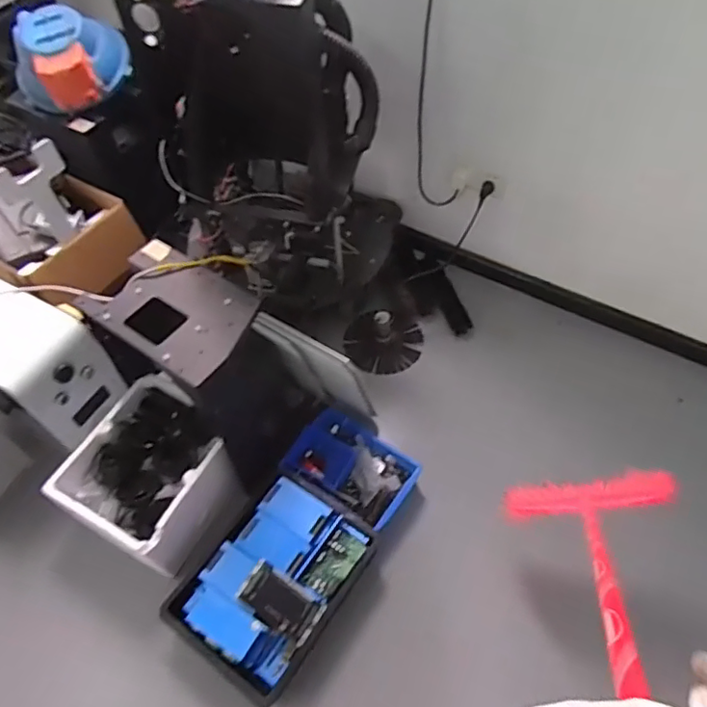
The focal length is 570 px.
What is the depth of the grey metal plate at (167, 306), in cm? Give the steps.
Opposite edges: (76, 299), (204, 382)
True size: about 30.5 cm
Apparent size = sqrt((204 - 76)^2 + (382 - 299)^2) = 153 px
Distance = focal length * true size / apparent size = 570 * 30.5 / 153 = 113.6 cm
